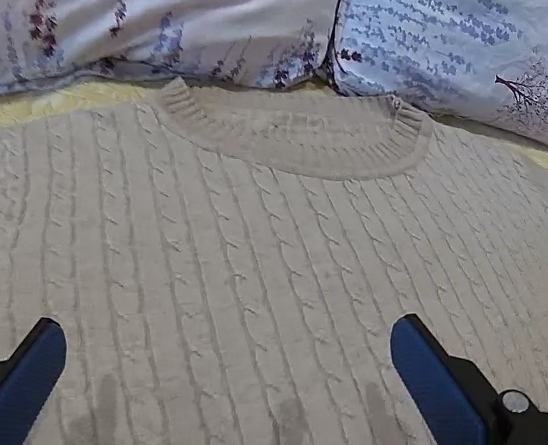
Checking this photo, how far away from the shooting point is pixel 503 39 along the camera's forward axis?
0.286m

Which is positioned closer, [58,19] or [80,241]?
[80,241]

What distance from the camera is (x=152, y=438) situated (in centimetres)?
12.5

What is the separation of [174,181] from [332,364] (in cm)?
12.7

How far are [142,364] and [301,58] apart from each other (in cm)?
25.7

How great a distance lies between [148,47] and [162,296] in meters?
0.183

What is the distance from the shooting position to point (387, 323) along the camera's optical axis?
18.5 centimetres

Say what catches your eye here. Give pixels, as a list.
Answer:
- beige cable-knit sweater (232, 282)

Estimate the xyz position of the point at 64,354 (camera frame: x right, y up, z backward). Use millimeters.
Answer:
(-61, -40, -98)

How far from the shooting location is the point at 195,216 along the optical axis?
19.9 centimetres

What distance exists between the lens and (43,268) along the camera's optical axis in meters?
0.154

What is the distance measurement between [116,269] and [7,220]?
6.5cm

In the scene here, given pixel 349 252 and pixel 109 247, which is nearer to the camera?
pixel 109 247

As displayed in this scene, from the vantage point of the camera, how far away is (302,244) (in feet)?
0.671

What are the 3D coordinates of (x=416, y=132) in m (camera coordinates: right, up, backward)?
(0.119, 0.073, -0.304)

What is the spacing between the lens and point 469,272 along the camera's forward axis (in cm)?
22.0

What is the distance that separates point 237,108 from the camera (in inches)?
10.78

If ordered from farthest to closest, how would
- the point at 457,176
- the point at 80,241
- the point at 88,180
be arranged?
the point at 457,176
the point at 88,180
the point at 80,241
